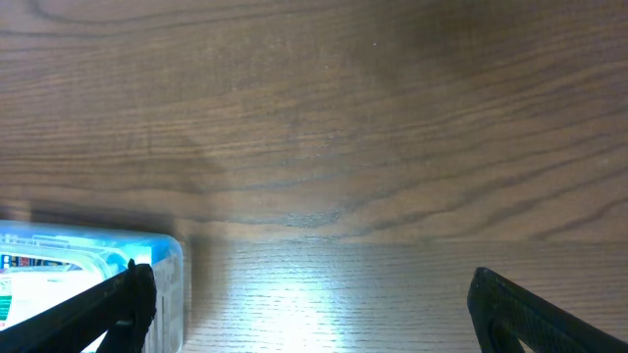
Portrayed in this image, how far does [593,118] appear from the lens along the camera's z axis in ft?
0.717

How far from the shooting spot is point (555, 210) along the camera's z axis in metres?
0.225

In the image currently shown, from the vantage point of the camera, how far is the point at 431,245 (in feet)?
0.802

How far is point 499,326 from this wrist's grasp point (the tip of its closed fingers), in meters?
0.051

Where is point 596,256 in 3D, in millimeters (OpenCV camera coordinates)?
(199, 57, 220)

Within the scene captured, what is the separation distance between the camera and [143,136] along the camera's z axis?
0.296m

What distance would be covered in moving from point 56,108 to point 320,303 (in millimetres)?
320

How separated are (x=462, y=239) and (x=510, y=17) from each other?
166 millimetres

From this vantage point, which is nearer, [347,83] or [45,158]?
[347,83]

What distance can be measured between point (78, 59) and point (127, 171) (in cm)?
12.2

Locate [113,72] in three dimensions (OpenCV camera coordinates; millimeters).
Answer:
(-189, -98, 301)

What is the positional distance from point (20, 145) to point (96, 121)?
9.9 cm

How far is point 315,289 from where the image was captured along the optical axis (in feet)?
0.871

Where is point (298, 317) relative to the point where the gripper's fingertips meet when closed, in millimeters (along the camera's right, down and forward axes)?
(-10, 86, 174)

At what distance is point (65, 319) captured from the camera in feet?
0.210

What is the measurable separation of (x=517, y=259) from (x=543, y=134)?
9.2 cm

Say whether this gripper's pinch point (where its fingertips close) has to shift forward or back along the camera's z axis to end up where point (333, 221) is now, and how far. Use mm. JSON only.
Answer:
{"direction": "forward", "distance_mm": 166}

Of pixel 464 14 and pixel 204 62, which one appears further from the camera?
pixel 204 62

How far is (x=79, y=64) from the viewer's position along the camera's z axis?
30.9 cm

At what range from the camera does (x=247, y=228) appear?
27.7cm

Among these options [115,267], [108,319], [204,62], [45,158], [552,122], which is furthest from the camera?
[45,158]

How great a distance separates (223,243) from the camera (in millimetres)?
282

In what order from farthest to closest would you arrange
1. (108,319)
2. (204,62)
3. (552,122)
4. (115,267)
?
1. (204,62)
2. (115,267)
3. (552,122)
4. (108,319)

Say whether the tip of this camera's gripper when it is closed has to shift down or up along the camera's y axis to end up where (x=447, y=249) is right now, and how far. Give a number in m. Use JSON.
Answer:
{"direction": "down", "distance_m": 0.022}

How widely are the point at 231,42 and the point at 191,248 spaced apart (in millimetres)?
186

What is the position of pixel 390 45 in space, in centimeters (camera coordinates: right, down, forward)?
(6.1, -10.1, 24.7)
